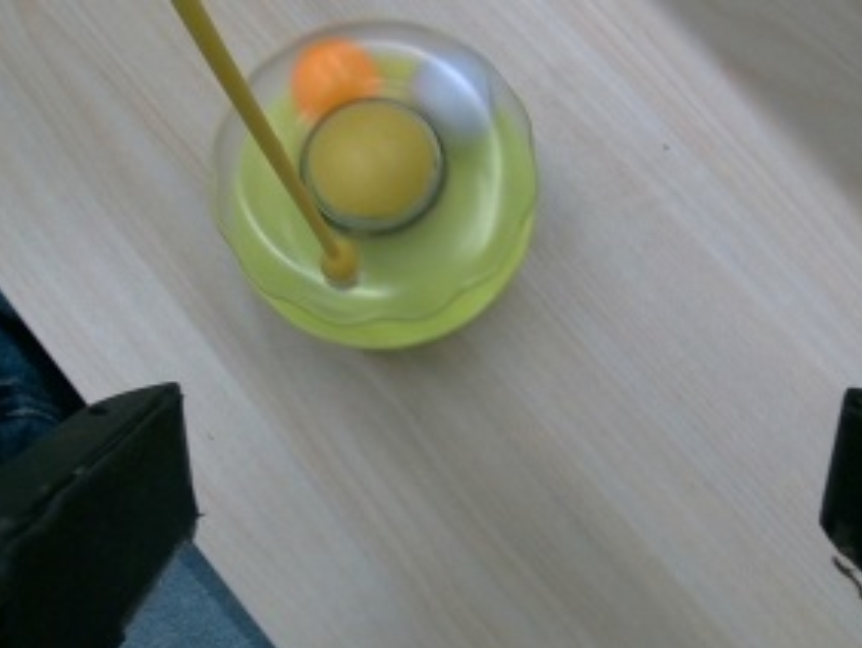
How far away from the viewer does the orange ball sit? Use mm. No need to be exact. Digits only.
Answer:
168
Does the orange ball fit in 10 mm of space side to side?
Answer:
no
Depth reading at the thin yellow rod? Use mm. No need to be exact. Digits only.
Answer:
162
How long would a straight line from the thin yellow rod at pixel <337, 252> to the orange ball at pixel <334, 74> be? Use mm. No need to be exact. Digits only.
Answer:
46
